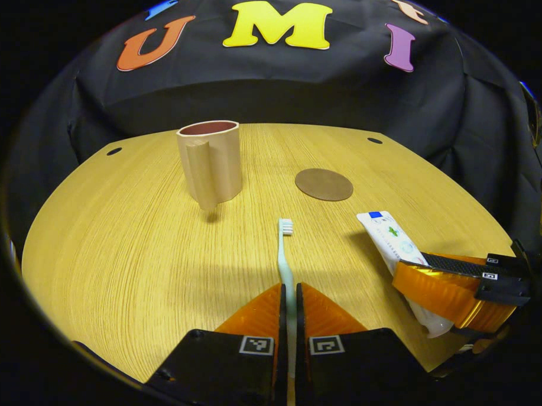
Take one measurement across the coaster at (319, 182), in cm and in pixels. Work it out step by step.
Physical span ≈ 8.9 cm
Opposite edges: (295, 177), (352, 191)
Span in pixels = sqrt((352 - 295)^2 + (191 - 177)^2) = 59 px
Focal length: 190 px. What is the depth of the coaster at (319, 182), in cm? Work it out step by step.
Distance from the camera = focal length * physical span / span in pixels = 190 * 8.9 / 59 = 28.7 cm
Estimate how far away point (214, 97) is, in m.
0.463
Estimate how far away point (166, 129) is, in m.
0.496
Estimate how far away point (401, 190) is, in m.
0.298
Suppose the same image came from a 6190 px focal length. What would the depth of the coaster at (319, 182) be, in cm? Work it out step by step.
Distance from the camera = focal length * physical span / span in pixels = 6190 * 8.9 / 59 = 933.7 cm
